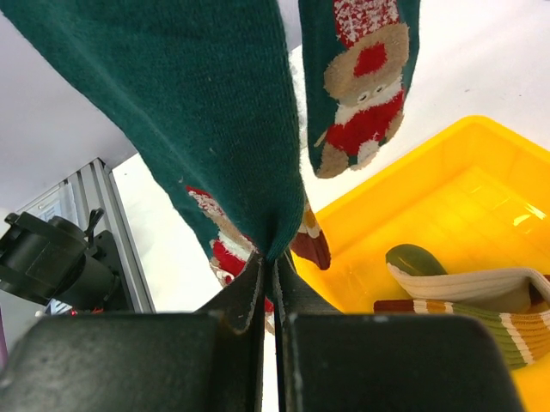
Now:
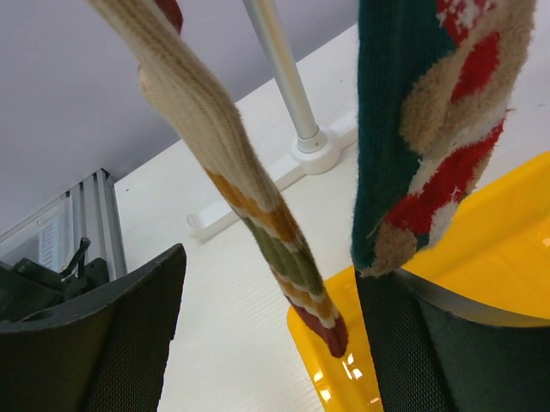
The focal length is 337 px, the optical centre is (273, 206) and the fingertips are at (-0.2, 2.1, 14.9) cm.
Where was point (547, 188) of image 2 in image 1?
[468, 145]
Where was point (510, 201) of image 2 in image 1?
[441, 155]
